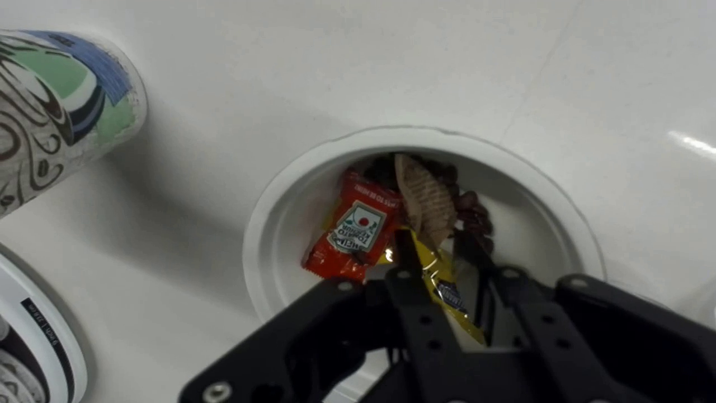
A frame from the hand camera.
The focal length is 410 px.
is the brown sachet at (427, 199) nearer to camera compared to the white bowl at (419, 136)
No.
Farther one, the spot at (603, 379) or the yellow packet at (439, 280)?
The yellow packet at (439, 280).
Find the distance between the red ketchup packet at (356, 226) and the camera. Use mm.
191 mm.
